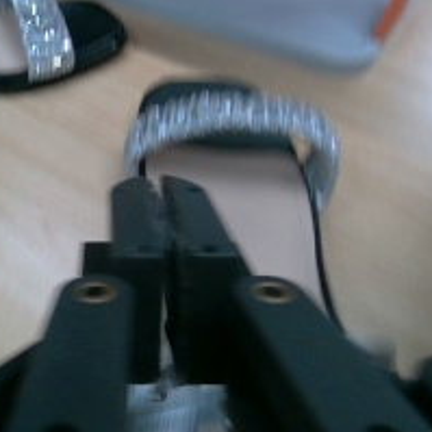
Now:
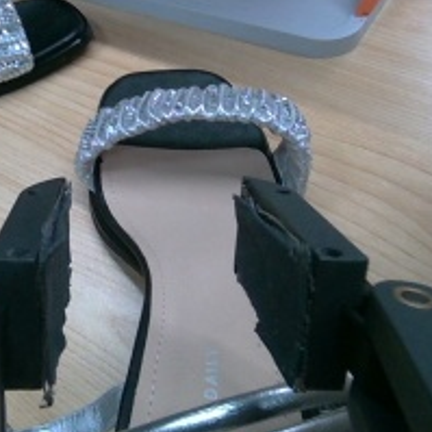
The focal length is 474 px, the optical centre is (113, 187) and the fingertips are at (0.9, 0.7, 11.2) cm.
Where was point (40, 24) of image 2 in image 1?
[79, 25]
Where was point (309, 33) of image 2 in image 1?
[329, 53]
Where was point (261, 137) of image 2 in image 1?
[290, 146]
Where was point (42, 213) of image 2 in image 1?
[141, 211]
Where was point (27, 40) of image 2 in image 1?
[70, 39]
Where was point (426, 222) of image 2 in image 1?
out of view
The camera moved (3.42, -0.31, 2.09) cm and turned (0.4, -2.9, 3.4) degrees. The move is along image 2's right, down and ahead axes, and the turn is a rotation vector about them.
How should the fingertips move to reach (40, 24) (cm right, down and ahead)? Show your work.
Match in image 1: (79, 25)
Lens distortion: small
Without the rotation = (79, 25) rotated by (-0.4, 2.9, -3.4) degrees = (94, 31)
Disparity in x = 94 − 40 = 54 px
Pixels from centre = 94 − 113 = -19 px
Depth = (focal length × move right − pixels from centre × move ahead) ÷ disparity = (474 × 3.42 − (-19) × 2.09) ÷ 54 = (1621.08 − (-39.71)) ÷ 54 = 1660.79 ÷ 54 = 30.8 cm
Right of the camera = (x − centre x) × depth ÷ focal length = (40 − 113) × 30.8 ÷ 474 = -4.7 cm
Down from the camera = (y − centre y) × depth ÷ focal length = (24 − 187) × 30.8 ÷ 474 = -10.6 cm
Offset = (right, down, depth) − fingertips = (-4.7, -10.6, 30.8) − (0.9, 0.7, 11.2) = (-5.6, -11.3, 19.6) cm
Between the fingers? no
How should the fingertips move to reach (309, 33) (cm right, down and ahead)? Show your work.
Match in image 1: (329, 53)
Lens distortion: small
Without the rotation = (329, 53) rotated by (-0.4, 2.9, -3.4) degrees = (350, 40)
Disparity in x = 350 − 309 = 41 px
Pixels from centre = 350 − 113 = 237 px
Depth = (focal length × move right − pixels from centre × move ahead) ÷ disparity = (474 × 3.42 − 237 × 2.09) ÷ 41 = (1621.08 − 495.33) ÷ 41 = 1125.75 ÷ 41 = 27.5 cm
Right of the camera ≈ 11.5 cm
Down from the camera ≈ -9.1 cm
Offset = (right, down, depth) − fingertips = (11.5, -9.1, 27.5) − (0.9, 0.7, 11.2) = (10.6, -9.8, 16.3) cm
Between the fingers? no
